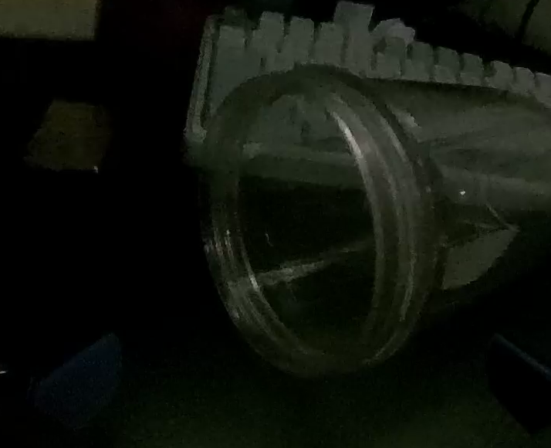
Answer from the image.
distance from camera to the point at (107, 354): 12.4 cm
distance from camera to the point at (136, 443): 16.2 cm
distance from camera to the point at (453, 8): 51.1 cm
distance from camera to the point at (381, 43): 37.1 cm
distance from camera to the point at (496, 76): 36.5 cm
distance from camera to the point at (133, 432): 16.4 cm
